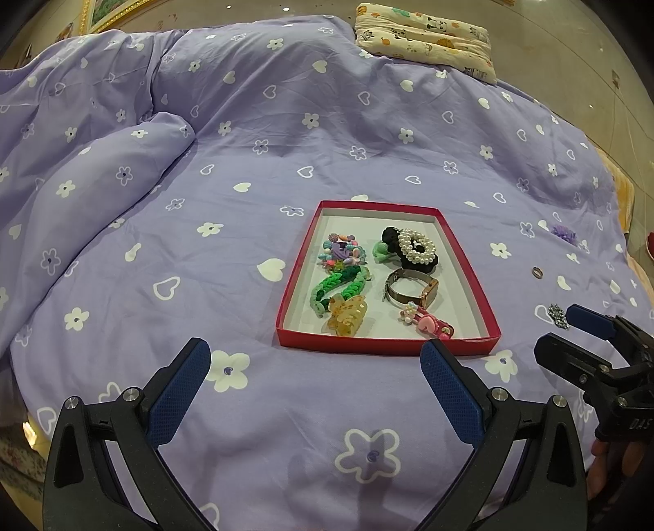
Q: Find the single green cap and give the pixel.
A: I don't see a single green cap.
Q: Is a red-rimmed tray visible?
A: Yes
